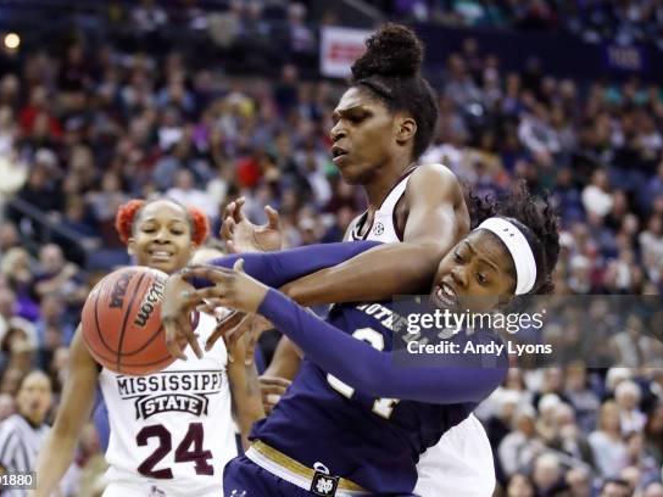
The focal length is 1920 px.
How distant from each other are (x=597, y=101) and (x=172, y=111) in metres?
9.14

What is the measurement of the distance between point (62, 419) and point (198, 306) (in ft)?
8.06

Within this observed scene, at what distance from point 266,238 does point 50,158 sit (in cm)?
1214

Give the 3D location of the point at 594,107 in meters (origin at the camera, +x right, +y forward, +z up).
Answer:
(3.78, 27.57, 2.02)

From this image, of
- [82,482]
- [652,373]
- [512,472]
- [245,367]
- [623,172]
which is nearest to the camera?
[245,367]

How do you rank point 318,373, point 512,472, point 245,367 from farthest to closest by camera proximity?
1. point 512,472
2. point 245,367
3. point 318,373

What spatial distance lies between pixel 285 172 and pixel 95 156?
2.45 m

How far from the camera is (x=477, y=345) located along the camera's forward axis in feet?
17.7

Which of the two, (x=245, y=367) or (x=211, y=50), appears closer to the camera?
(x=245, y=367)

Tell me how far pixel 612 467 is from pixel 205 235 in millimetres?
7519

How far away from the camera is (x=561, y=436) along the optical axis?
15.1 metres

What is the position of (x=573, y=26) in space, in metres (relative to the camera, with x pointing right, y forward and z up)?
(3.86, 30.61, 3.55)

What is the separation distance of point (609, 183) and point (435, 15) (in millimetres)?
4871

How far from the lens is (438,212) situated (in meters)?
5.70

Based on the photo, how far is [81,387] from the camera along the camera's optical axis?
7.21 metres

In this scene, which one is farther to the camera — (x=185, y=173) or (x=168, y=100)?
(x=168, y=100)

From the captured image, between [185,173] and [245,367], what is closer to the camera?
[245,367]

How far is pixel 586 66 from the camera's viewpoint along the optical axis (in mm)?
29128

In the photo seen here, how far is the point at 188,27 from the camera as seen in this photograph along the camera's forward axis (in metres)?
24.1

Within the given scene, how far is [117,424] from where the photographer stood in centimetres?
732

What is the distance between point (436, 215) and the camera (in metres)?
5.68

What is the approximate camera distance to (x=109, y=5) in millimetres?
23546

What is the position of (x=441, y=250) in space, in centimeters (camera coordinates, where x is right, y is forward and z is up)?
(31, 546, -1)
